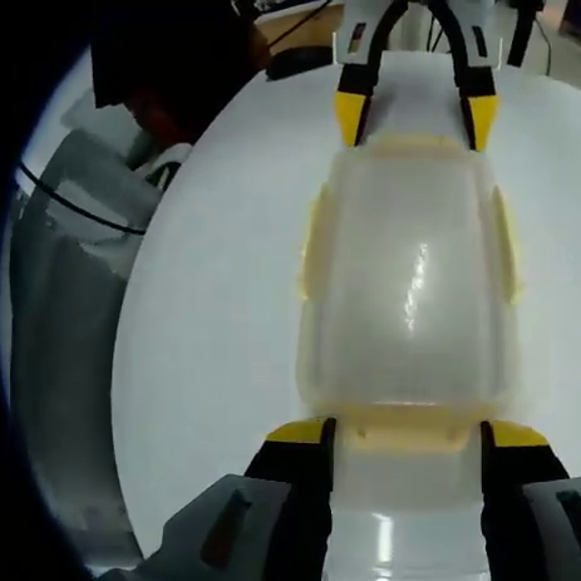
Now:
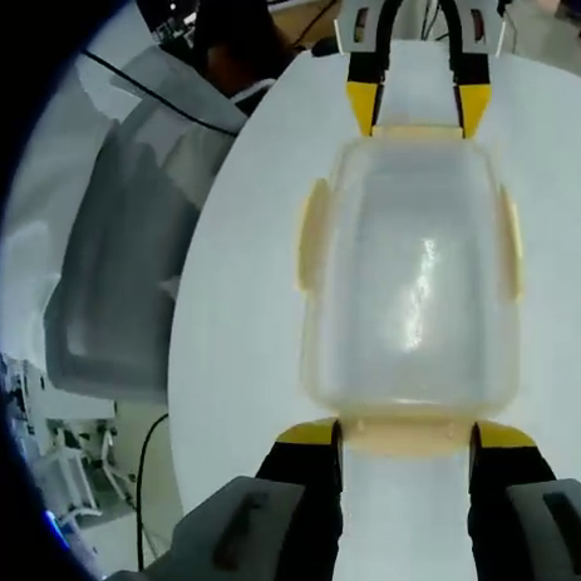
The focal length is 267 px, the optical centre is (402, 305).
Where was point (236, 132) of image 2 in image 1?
[148, 222]
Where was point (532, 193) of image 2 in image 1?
out of view
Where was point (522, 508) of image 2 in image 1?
on the gripper
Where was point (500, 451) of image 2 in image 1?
on the gripper
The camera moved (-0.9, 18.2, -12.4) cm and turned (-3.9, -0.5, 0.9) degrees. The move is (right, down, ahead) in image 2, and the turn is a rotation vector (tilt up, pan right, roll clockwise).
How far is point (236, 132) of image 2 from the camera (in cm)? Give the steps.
In image 1: (148, 222)
Lens distortion: too large to triangulate
Estimated depth ≈ 29.8 cm
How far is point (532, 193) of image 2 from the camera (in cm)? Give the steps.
In image 1: out of view, so can't triangulate
Estimated depth ≈ 24.4 cm
